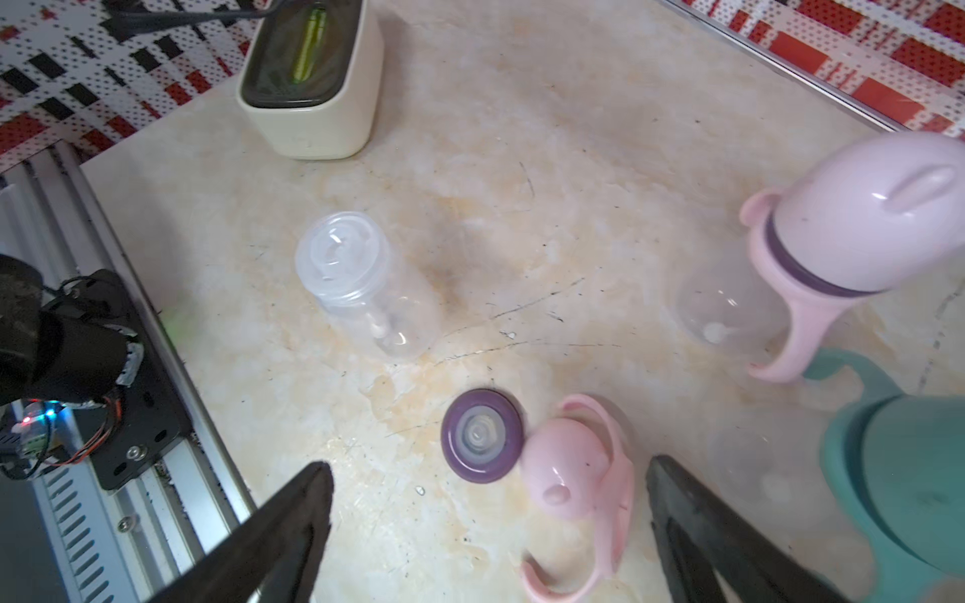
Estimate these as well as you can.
Query: Are you pointing at the purple collar closely enough that the miss is under 5 cm?
Result: No.
Query: Lining up with the cream box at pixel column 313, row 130 — what's the left/right and up/down move for the gripper?
Result: 18.2 cm to the left, then 7.5 cm up.
Query: left or right to line up w/ the pink cap?
Result: Right.
Query: Along the gripper's pointing direction, would the cream box lie beyond a 10 cm advance?
Result: Yes.
